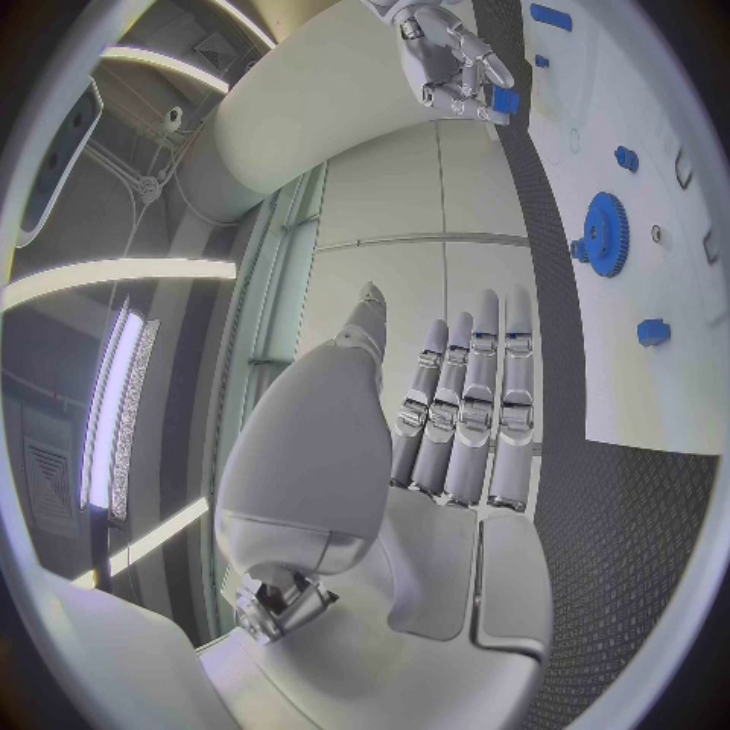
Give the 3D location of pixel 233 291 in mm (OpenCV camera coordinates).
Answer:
(-1318, -599, 1699)

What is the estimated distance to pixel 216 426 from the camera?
1.620 m

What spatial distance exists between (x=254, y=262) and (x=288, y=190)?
3.131ft

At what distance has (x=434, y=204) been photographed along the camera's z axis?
1045mm

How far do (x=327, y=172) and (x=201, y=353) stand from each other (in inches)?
73.02

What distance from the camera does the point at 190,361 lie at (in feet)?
5.554

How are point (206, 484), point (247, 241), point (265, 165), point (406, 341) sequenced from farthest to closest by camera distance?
point (247, 241)
point (206, 484)
point (265, 165)
point (406, 341)

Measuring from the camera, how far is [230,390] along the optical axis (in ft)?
5.788

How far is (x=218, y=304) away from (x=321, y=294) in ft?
4.442

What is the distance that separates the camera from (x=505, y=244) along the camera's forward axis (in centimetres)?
87.4

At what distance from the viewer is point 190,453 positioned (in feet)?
5.219

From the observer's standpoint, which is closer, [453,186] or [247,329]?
[453,186]

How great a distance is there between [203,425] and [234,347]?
684 mm

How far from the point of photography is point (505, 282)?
0.857 m

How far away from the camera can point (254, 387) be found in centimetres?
192.6

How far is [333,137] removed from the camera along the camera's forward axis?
3.731ft

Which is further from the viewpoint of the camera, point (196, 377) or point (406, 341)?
point (196, 377)

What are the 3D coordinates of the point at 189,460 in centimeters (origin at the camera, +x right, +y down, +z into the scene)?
(-188.0, 76.8, 159.2)

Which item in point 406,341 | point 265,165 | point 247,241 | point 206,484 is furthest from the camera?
point 247,241

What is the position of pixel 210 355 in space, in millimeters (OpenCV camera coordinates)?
(-1541, -103, 1659)

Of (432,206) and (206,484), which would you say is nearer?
(432,206)

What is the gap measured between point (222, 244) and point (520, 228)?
110.09 inches

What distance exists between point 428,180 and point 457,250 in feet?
1.571
